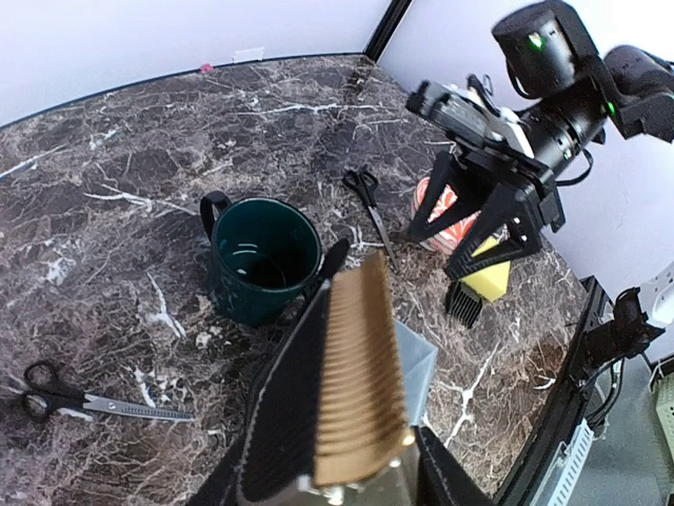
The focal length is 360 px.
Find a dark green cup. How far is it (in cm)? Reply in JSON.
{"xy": [265, 245], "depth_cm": 34.3}
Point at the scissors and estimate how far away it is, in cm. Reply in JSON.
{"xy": [47, 394], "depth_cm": 21.6}
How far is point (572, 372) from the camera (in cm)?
44.6
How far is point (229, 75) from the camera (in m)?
0.515
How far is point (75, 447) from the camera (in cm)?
21.0
